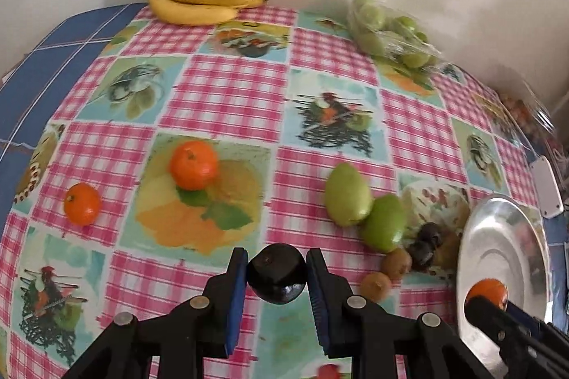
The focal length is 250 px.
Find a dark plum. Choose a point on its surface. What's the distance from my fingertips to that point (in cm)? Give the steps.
Where the fingertips would meet: at (273, 256), depth ≈ 13.1 cm
Dark plum: at (275, 283), depth ≈ 10.8 cm
Ahead = object depth - fingertip depth = 10.8 - 13.1 = -2.3 cm
Right of the fingertips ≈ 0.1 cm
Down from the fingertips ≈ 0.7 cm
Total distance = √(ahead² + right² + down²) = √((-2.3)² + 0.1² + 0.7²) = 2.4 cm
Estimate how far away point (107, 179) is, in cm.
20.0
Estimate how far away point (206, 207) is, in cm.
20.3
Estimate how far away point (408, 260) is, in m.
0.180
